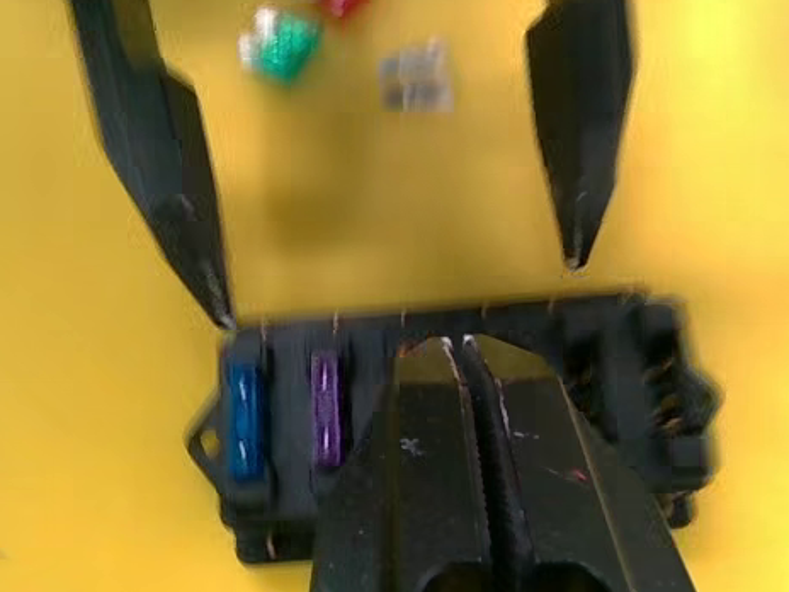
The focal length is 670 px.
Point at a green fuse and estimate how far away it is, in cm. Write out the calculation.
Location: (284, 39)
Endpoints: (251, 32), (310, 57)
Apparent size = √((310 − 251)² + (57 − 32)²) = 64 px
Actual size ≈ 1.7 cm
Distance = focal length × actual size ÷ apparent size = 670 × 1.7 ÷ 64 = 17.8 cm
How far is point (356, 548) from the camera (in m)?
0.06
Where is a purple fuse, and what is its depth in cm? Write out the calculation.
Location: (325, 361)
Endpoints: (323, 351), (329, 466)
Apparent size = √((329 − 323)² + (466 − 351)²) = 115 px
Actual size ≈ 2.2 cm
Distance = focal length × actual size ÷ apparent size = 670 × 2.2 ÷ 115 = 12.8 cm
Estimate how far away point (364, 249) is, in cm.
16.0
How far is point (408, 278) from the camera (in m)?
0.16
